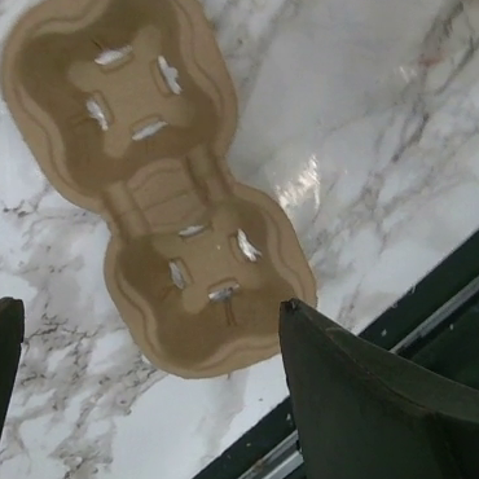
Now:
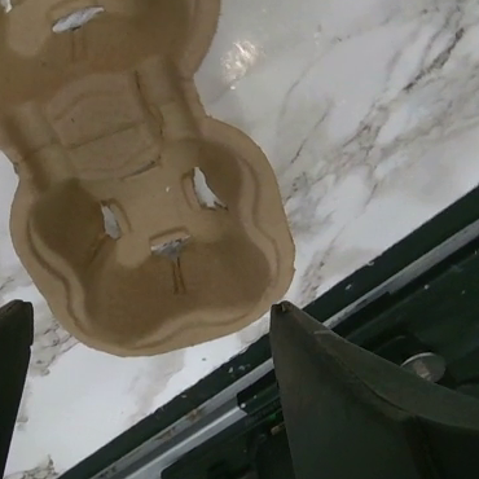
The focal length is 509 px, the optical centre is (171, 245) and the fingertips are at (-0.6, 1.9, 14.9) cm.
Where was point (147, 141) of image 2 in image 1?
[196, 202]
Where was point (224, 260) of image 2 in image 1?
[265, 301]
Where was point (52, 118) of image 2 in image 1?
[132, 190]
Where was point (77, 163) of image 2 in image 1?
[149, 219]
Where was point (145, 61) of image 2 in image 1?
[193, 149]
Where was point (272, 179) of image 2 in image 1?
[289, 225]
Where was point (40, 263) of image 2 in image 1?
[123, 296]
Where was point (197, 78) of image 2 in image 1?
[228, 158]
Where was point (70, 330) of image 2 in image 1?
[147, 360]
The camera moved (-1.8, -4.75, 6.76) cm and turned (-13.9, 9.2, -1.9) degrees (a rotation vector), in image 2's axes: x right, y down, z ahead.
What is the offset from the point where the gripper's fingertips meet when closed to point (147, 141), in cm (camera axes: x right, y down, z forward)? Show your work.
In image 1: (196, 202)
Lens distortion: small
Corrected for the turn = (196, 202) rotated by (13.9, -9.2, 1.9) degrees = (116, 71)
Disparity in y = 71 − 141 = -70 px
Pixels from centre = 71 − 245 = -174 px
Depth = (focal length × move down − pixels from centre × move ahead) / disparity = (509 × (-4.75) − (-174) × 6.76) / (-70) = (-2417.75 − (-1176.24)) / (-70) = -1241.51 / (-70) = 17.7 cm
Right of the camera = (x − centre x) × depth / focal length = (147 − 171) × 17.7 / 509 = -0.8 cm
Down from the camera = (y − centre y) × depth / focal length = (141 − 245) × 17.7 / 509 = -3.6 cm
Offset = (right, down, depth) − fingertips = (-0.8, -3.6, 17.7) − (-0.6, 1.9, 14.9) = (-0.2, -5.5, 2.8) cm
Between the fingers? no
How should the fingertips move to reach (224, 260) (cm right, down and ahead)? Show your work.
In image 1: (265, 301)
Lens distortion: small
Corrected for the turn = (265, 301) rotated by (13.9, -9.2, 1.9) degrees = (182, 178)
Disparity in y = 178 − 260 = -82 px
Pixels from centre = 178 − 245 = -67 px
Depth = (focal length × move down − pixels from centre × move ahead) / disparity = (509 × (-4.75) − (-67) × 6.76) / (-82) = (-2417.75 − (-452.92)) / (-82) = -1964.83 / (-82) = 24.0 cm
Right of the camera = (x − centre x) × depth / focal length = (224 − 171) × 24.0 / 509 = 2.5 cm
Down from the camera = (y − centre y) × depth / focal length = (260 − 245) × 24.0 / 509 = 0.7 cm
Offset = (right, down, depth) − fingertips = (2.5, 0.7, 24.0) − (-0.6, 1.9, 14.9) = (3.1, -1.2, 9.1) cm
Between the fingers? no
